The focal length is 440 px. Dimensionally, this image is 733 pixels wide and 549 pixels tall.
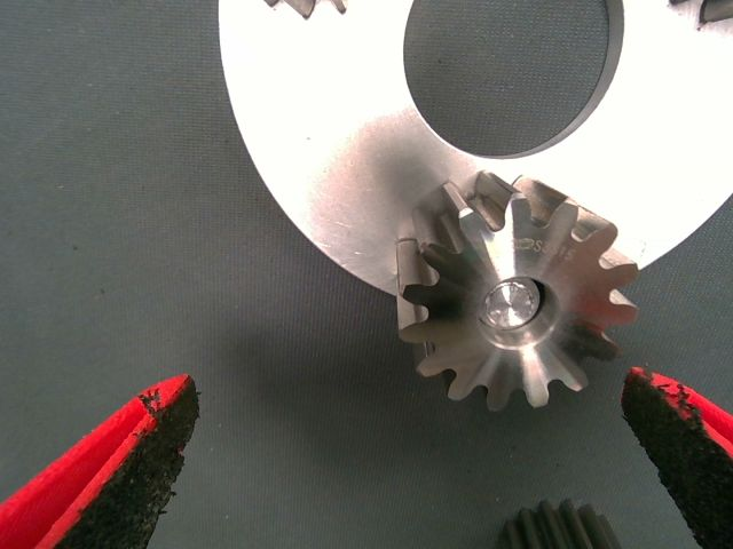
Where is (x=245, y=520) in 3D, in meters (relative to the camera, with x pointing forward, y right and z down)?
(0.168, -0.049, 0.098)

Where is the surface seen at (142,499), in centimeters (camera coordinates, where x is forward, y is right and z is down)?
(7.4, -3.9, 3.9)

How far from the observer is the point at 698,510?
0.07 metres

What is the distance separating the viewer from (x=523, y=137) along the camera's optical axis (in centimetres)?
11.3

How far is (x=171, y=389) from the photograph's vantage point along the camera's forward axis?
87 millimetres

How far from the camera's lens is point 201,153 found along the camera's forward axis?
0.12 meters

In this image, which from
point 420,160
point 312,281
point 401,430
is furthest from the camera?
point 401,430

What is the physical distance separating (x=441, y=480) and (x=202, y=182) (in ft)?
0.43

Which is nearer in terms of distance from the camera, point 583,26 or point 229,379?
point 583,26

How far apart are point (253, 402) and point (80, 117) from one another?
0.322ft

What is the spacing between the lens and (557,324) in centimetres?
9.4

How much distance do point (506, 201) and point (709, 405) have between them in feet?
0.17

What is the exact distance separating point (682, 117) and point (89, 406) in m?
0.20

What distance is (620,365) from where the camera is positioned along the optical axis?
0.14 m

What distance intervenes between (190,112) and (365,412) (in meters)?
0.11

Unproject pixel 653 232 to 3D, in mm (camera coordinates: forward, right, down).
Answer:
(116, 75, -9)

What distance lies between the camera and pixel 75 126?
11.6cm

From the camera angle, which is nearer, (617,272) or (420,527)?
(617,272)

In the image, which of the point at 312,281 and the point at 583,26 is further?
the point at 312,281

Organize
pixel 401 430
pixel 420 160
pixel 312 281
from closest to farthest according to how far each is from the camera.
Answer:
pixel 420 160 < pixel 312 281 < pixel 401 430

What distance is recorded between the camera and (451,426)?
0.15 m

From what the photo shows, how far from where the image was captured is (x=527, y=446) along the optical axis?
6.04 inches

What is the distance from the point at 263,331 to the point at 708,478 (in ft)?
0.37
